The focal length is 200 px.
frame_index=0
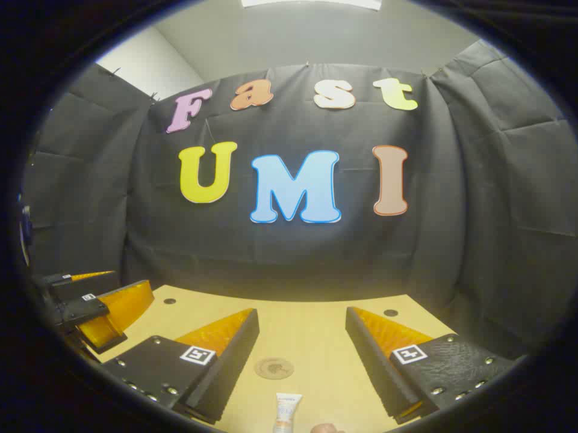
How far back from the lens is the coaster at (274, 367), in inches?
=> Around 11.6 inches.
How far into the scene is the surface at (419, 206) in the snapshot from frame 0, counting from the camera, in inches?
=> Somewhere near 23.7 inches.
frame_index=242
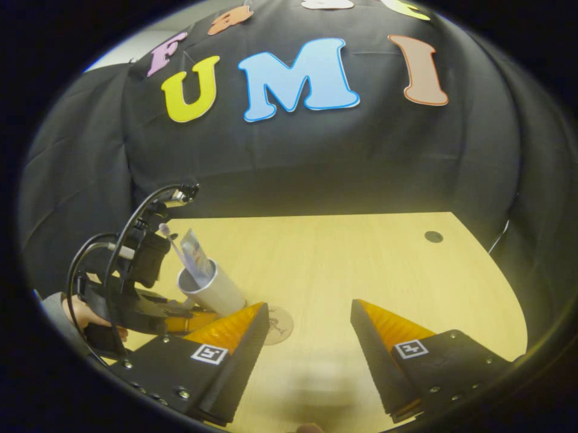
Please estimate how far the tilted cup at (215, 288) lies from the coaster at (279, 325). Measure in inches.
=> The distance is about 4.7 inches.
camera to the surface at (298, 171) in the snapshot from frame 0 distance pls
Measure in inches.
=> Depth: 27.7 inches.
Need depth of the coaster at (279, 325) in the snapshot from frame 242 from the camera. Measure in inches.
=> Close to 10.2 inches.
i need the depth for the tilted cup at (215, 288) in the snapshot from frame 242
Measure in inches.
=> It's roughly 9.2 inches from the lens.
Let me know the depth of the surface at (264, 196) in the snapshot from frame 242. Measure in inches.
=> Approximately 24.8 inches.
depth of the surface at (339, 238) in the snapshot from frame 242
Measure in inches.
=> It's roughly 18.2 inches from the lens.
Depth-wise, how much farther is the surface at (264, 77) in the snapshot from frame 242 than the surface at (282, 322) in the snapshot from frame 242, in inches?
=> Approximately 6.7 inches.
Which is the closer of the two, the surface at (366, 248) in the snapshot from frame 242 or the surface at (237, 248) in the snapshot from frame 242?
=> I'd say the surface at (366, 248) in the snapshot from frame 242.
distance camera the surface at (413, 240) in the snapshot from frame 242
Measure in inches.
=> Approximately 15.3 inches.
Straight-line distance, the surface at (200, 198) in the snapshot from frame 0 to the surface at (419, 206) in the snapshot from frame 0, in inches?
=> roughly 34.9 inches
